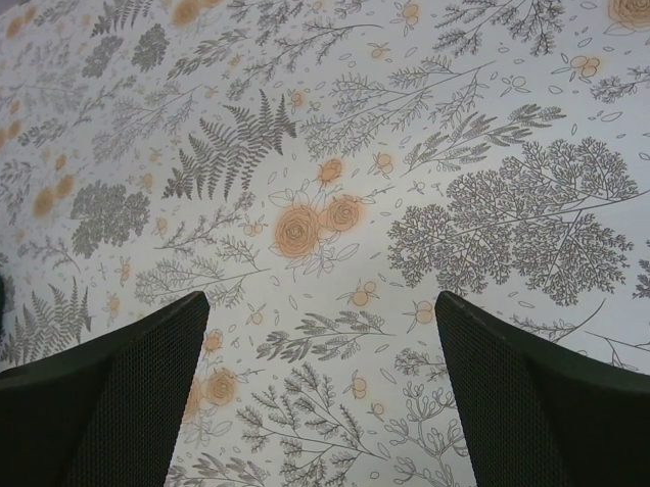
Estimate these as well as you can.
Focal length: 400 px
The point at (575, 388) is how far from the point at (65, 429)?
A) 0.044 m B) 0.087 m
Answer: B) 0.087 m
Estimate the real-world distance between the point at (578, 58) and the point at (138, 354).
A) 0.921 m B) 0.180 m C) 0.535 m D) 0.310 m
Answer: D) 0.310 m
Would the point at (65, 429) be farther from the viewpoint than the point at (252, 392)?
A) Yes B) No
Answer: B) No
